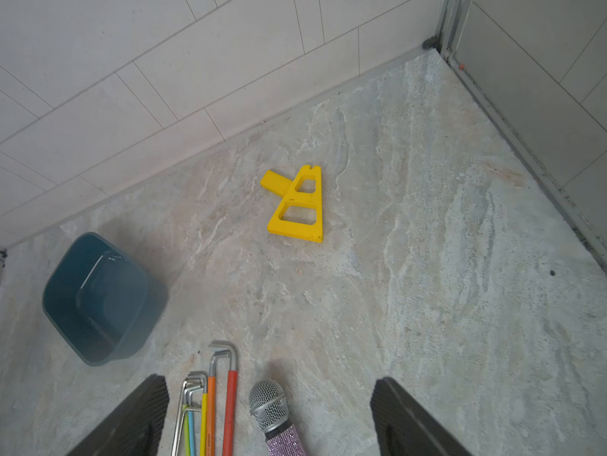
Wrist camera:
<question>Pixel (x=115, y=217) — depth?
A) 37.2 inches
B) 21.8 inches
C) 63.7 inches</question>
<answer>B) 21.8 inches</answer>
<question>What's the straight distance from pixel (x=392, y=325) over to pixel (x=115, y=217)?
A) 14.3 inches
B) 24.2 inches</question>
<answer>B) 24.2 inches</answer>
<question>Determine whether pixel (x=392, y=325) or pixel (x=165, y=205) is closer to the camera.
A) pixel (x=165, y=205)
B) pixel (x=392, y=325)</question>
<answer>B) pixel (x=392, y=325)</answer>
<question>Order pixel (x=262, y=393) and pixel (x=5, y=132) by distance to the camera: which is closest?
A) pixel (x=5, y=132)
B) pixel (x=262, y=393)</question>
<answer>B) pixel (x=262, y=393)</answer>
<question>What's the distance to pixel (x=204, y=188) from the camera position?
A) 47.2 inches
B) 31.1 inches
C) 20.6 inches</question>
<answer>C) 20.6 inches</answer>
<question>What's the distance from my viewpoint to pixel (x=67, y=252)?
A) 10.9 inches
B) 18.5 inches
C) 31.2 inches</question>
<answer>B) 18.5 inches</answer>
<question>Estimate the distance that separates pixel (x=165, y=205) and pixel (x=67, y=252).
A) 5.2 inches
B) 8.5 inches</question>
<answer>B) 8.5 inches</answer>
<question>Tell me how far it is between pixel (x=262, y=393) and pixel (x=204, y=188).
A) 14.9 inches
B) 7.6 inches</question>
<answer>A) 14.9 inches</answer>
